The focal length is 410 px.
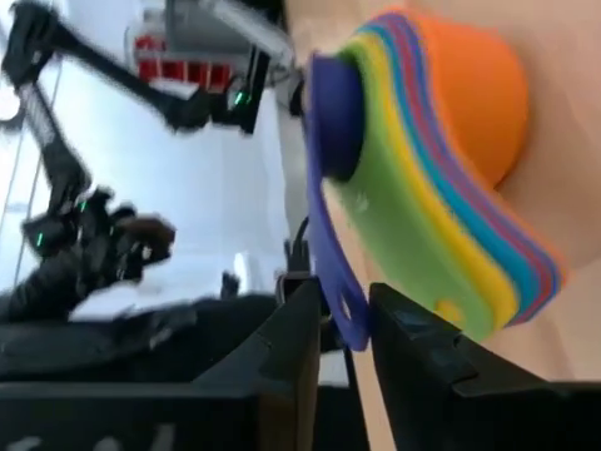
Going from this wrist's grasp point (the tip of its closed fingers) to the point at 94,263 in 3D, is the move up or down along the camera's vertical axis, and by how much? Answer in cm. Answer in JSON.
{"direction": "down", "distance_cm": 4.3}

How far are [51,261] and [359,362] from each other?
1.948 ft

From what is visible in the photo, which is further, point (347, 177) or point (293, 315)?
point (347, 177)

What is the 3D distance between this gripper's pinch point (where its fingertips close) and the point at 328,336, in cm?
25.9

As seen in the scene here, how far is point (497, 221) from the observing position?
11.9 centimetres

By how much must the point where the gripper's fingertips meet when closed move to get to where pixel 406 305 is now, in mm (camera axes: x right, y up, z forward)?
(10, 2, -20)

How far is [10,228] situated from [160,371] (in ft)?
7.910

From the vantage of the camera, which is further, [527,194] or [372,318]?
[527,194]

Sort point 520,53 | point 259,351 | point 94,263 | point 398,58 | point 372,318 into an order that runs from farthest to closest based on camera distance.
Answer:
point 94,263
point 520,53
point 398,58
point 372,318
point 259,351

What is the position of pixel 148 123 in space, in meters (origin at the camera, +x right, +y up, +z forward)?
(-1.089, 0.731, 2.930)

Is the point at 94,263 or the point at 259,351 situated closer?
the point at 259,351

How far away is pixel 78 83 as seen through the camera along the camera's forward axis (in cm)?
293.6

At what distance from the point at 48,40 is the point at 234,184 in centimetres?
227.1

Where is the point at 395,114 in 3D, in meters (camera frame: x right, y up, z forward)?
(0.033, 0.038, 0.140)

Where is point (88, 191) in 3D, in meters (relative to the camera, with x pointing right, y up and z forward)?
(-0.361, 0.058, 0.696)

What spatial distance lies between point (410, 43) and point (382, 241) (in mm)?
74

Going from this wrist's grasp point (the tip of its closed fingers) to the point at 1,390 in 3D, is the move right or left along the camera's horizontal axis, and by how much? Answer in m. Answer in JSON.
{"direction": "left", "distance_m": 0.039}

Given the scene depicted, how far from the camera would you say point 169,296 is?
240.9 centimetres

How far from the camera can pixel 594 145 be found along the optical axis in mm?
140

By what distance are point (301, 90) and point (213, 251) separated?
2249 mm

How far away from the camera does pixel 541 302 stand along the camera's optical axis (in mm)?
116

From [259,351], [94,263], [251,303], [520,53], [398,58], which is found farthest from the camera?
[251,303]

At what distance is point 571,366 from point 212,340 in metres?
0.720

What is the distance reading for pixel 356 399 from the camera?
0.330m

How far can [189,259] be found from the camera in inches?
100.34

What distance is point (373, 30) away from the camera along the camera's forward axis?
0.529ft

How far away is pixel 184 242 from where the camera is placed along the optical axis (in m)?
2.588
